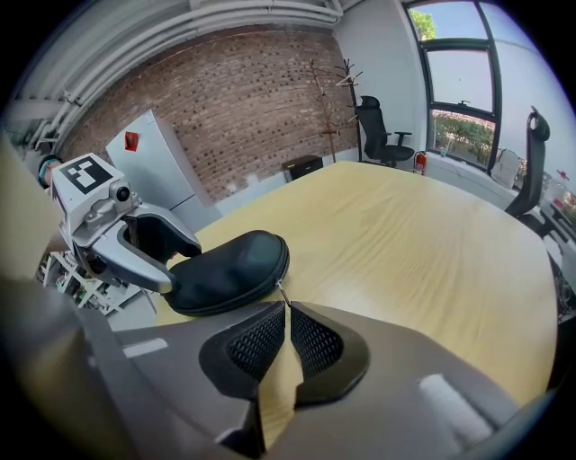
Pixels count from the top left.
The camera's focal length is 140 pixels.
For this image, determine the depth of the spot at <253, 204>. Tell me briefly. About 0.334 metres.
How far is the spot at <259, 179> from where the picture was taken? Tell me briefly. The spot at <259, 179> sits about 1.790 metres away.
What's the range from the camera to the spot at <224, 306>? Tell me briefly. Around 0.104 metres.
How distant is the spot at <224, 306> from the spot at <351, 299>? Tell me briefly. Looks like 0.118 metres.
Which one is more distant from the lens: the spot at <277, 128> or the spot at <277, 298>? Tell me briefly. The spot at <277, 128> is further.
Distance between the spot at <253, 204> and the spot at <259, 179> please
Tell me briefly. The distance is about 1.631 metres.
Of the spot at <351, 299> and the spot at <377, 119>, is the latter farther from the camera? yes
